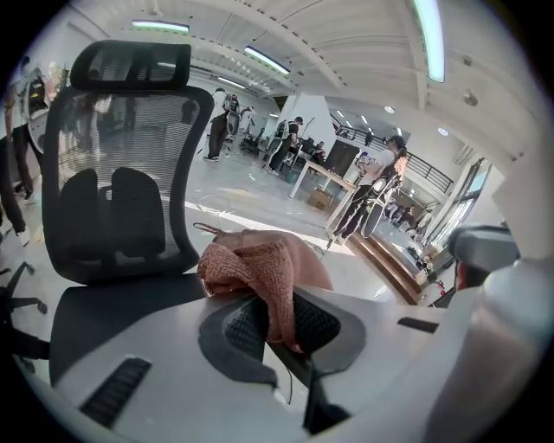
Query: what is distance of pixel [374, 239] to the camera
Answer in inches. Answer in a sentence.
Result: The distance from the camera to pixel [374, 239] is 77.8 in.
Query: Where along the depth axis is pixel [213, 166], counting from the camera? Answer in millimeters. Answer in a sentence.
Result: Along the camera's viewing axis, pixel [213, 166] is 2369 mm out.
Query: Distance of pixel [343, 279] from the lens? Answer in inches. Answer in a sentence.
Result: From the lens, pixel [343, 279] is about 50.0 in away.
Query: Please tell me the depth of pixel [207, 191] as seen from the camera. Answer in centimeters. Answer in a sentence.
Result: Looking through the camera, pixel [207, 191] is about 157.8 cm away.
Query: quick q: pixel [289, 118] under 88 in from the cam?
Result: no
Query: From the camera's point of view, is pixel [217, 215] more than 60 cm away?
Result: yes
